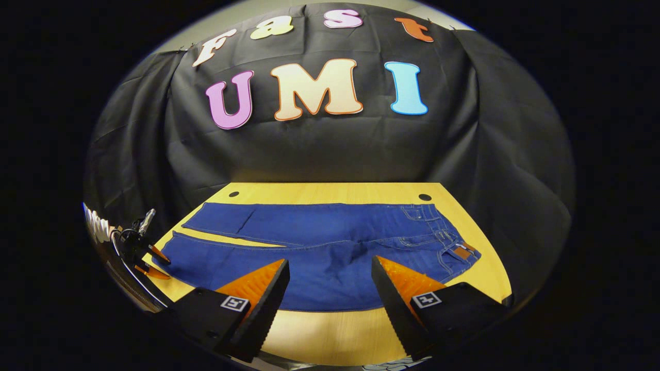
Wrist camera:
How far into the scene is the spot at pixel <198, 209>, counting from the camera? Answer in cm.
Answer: Estimated at 55.1 centimetres.
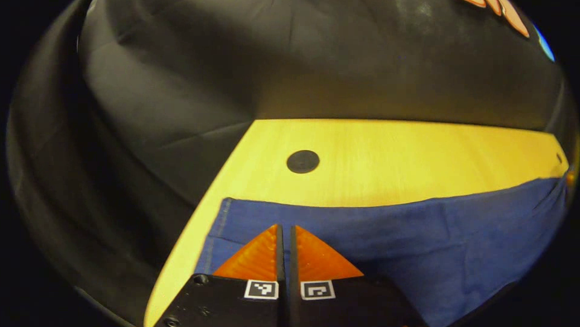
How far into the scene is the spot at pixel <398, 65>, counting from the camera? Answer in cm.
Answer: Estimated at 26.2 centimetres.
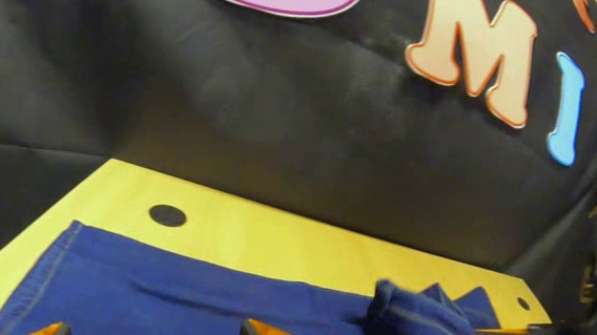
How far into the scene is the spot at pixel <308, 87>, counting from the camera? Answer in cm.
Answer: Estimated at 50.6 centimetres.
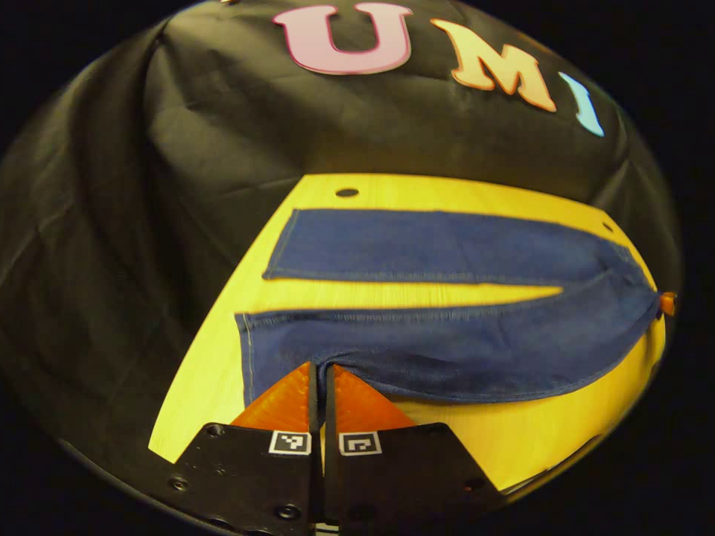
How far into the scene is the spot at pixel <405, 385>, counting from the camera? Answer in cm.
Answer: Estimated at 17.0 centimetres.
